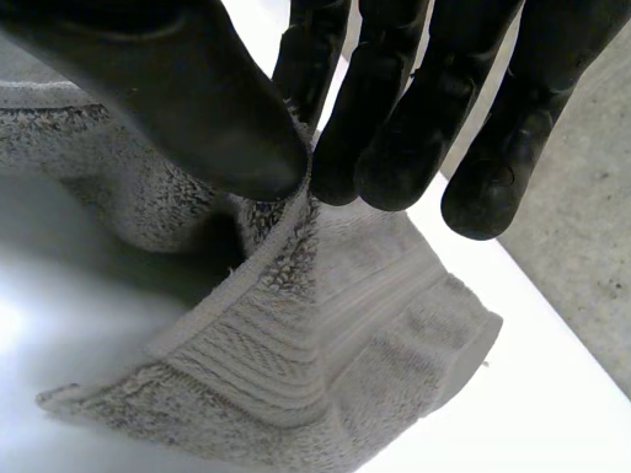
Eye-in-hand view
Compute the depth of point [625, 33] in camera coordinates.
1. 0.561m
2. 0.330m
1
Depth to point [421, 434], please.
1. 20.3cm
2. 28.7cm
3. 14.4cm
2
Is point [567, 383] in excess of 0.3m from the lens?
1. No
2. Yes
2
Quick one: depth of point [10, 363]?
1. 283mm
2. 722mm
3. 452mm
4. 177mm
4
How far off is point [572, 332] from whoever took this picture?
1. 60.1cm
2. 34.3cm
1
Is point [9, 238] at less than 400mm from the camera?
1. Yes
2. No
1
